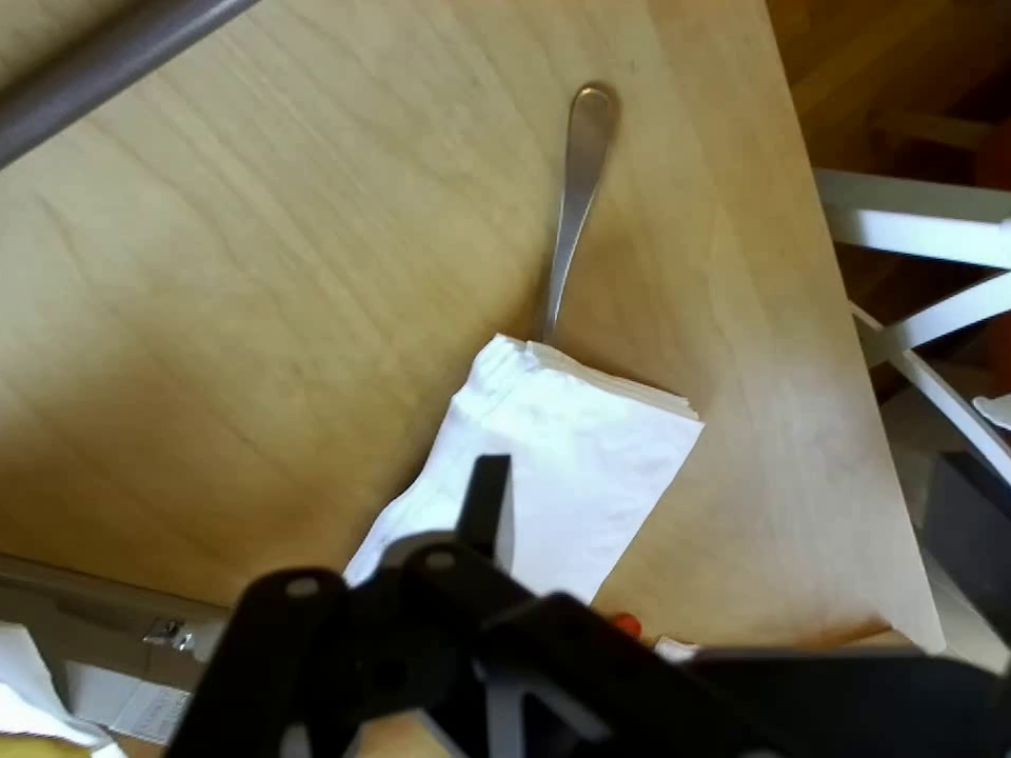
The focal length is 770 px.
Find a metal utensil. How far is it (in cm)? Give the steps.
Pixel: (580, 199)
Edge pixels: (563, 300), (599, 83)
Size in the image = sqrt((599 - 563)**2 + (300 - 83)**2) = 220 px
Actual size ~ 10.7 cm
Distance = focal length * actual size / size in the image = 770 * 10.7 / 220 = 37.5 cm
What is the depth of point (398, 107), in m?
0.325
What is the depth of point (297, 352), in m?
0.353
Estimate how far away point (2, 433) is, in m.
0.312
